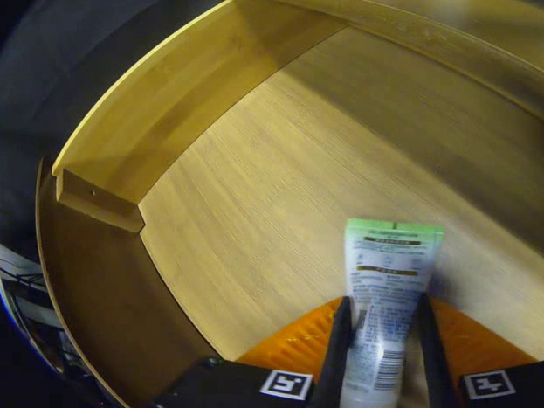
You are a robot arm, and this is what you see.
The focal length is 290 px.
(1) How far back from the lens is the surface at (321, 147)?
[A] 0.187 metres
[B] 0.103 metres
[C] 0.031 metres
[D] 0.056 metres
Solution: A
(2) From the camera, how far is the surface at (164, 281)?
[A] 0.530 metres
[B] 0.125 metres
[C] 0.328 metres
[D] 0.203 metres
Solution: D
(3) Find how much deeper the surface at (338, 72) is than the surface at (380, 135) in this image.
[A] 0.006 metres
[B] 0.018 metres
[C] 0.011 metres
[D] 0.031 metres
Solution: D
(4) depth of the surface at (179, 280)
[A] 0.341 metres
[B] 0.197 metres
Solution: B
(5) depth of the surface at (274, 182)
[A] 0.190 metres
[B] 0.335 metres
[C] 0.108 metres
Solution: A
(6) i need the depth for the surface at (272, 137)
[A] 0.140 metres
[B] 0.204 metres
[C] 0.296 metres
Solution: B
(7) what is distance between the surface at (272, 137) and the surface at (338, 72)
[A] 0.082 metres
[B] 0.042 metres
Solution: A
